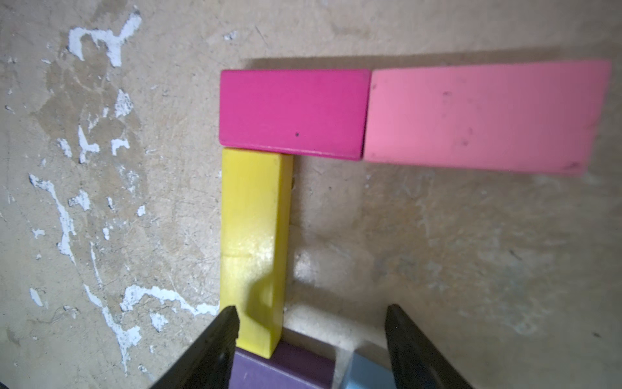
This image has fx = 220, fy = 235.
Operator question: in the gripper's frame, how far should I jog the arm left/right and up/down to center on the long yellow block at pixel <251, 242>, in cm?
2.6 cm left / 2.7 cm up

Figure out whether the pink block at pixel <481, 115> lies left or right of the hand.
Right

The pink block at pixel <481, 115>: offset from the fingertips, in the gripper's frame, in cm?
5.1 cm right / 7.8 cm up / 0.6 cm forward

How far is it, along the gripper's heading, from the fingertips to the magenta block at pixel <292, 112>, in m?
0.023 m

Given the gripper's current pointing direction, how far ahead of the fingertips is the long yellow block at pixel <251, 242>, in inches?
0.6 in

